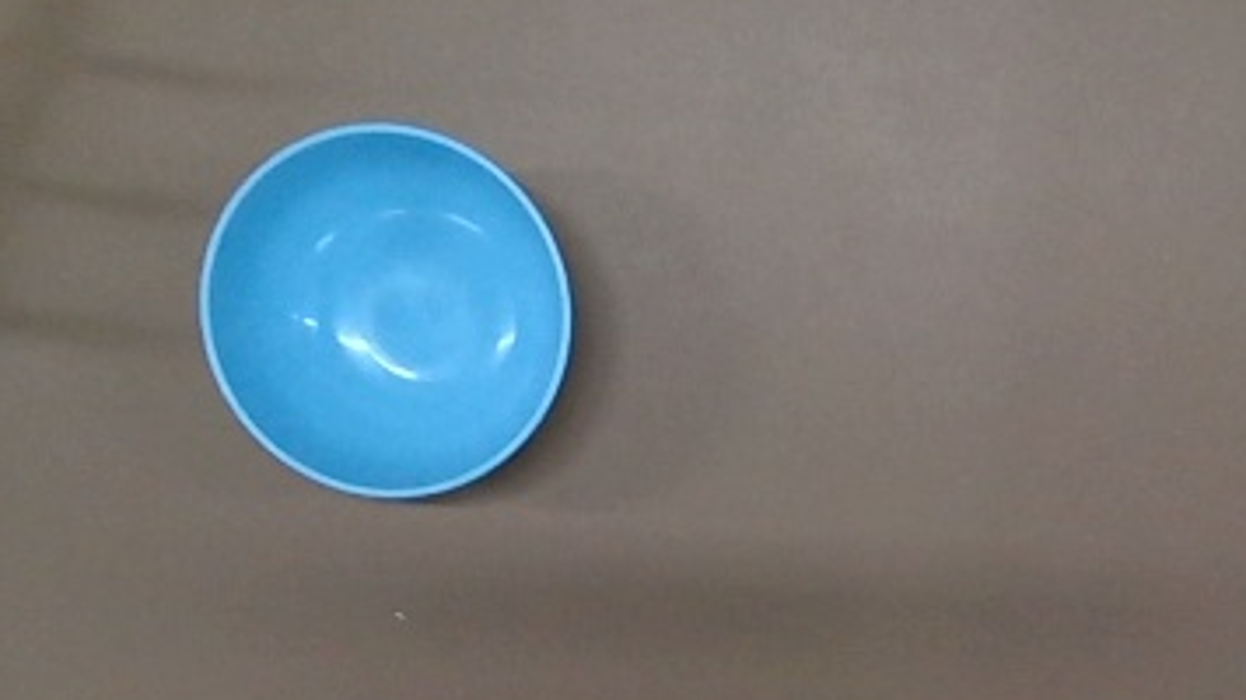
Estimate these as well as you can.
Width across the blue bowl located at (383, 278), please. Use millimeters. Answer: 133
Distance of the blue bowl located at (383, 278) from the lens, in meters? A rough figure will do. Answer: 0.53
